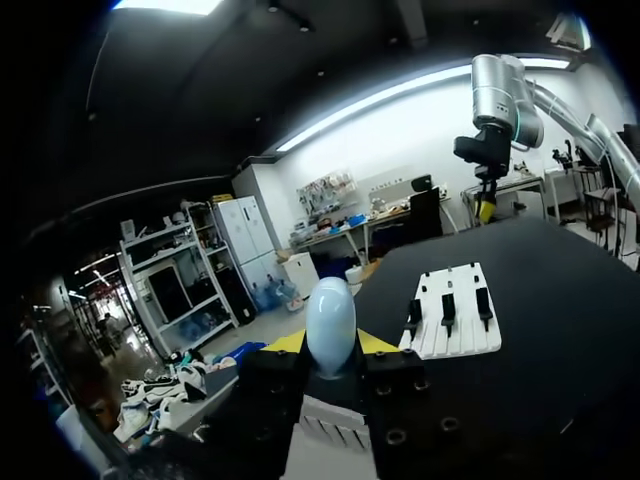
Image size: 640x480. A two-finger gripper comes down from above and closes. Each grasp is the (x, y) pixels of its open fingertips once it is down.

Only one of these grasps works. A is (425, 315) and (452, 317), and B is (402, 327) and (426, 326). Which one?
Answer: B

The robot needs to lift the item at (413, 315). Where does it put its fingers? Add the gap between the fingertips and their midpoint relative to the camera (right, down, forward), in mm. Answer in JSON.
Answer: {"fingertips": [[400, 317], [431, 324]], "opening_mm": 68, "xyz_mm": [137, 118, 329]}

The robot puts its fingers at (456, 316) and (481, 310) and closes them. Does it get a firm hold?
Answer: No

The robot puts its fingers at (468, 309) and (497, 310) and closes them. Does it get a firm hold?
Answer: Yes

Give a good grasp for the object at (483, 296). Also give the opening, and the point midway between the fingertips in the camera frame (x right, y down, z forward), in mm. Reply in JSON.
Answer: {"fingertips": [[472, 316], [496, 311]], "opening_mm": 42, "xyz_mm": [230, 96, 256]}

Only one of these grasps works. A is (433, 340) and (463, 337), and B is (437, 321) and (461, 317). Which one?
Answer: B

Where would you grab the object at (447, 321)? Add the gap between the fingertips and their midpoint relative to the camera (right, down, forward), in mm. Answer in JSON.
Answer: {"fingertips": [[437, 321], [461, 317]], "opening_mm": 41, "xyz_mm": [183, 108, 289]}

